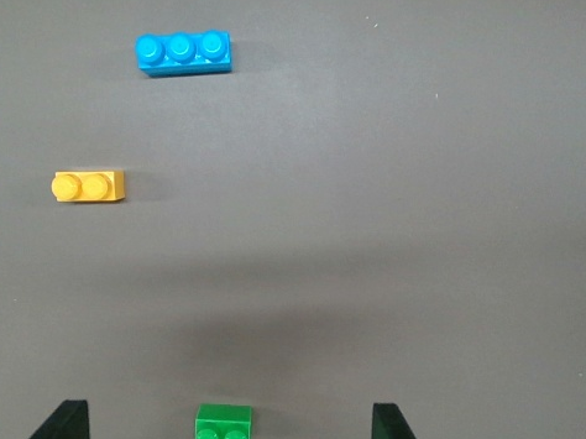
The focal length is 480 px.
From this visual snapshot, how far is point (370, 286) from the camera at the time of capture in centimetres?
56.9

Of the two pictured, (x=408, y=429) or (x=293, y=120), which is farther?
(x=293, y=120)

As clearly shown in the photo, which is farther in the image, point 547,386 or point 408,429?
point 547,386

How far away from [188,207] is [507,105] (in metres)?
0.378

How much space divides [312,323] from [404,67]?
1.017ft

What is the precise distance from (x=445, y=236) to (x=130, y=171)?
370 mm

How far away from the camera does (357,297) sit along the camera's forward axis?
0.569 meters

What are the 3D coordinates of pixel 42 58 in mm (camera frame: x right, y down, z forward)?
(-274, -176, 510)

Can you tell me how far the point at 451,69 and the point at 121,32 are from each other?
366 millimetres

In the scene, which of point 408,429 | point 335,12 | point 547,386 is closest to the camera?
point 408,429

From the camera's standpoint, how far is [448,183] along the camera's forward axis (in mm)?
561

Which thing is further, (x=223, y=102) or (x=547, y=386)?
(x=547, y=386)

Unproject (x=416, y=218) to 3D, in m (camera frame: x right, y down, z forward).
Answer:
(0.141, -0.001, 0.563)

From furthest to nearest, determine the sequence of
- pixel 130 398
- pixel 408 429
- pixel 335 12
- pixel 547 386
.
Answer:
pixel 547 386
pixel 130 398
pixel 335 12
pixel 408 429

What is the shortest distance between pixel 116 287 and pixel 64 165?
0.497 feet

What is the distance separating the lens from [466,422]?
599 mm

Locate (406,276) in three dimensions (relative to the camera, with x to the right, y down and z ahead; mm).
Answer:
(132, 67, 571)

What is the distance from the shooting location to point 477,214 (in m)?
0.568

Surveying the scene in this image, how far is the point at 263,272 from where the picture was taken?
1.829 feet

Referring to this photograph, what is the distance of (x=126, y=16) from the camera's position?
513 millimetres

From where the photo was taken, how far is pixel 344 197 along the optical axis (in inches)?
21.82

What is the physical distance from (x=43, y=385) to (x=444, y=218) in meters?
0.517

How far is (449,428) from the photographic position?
1.963ft
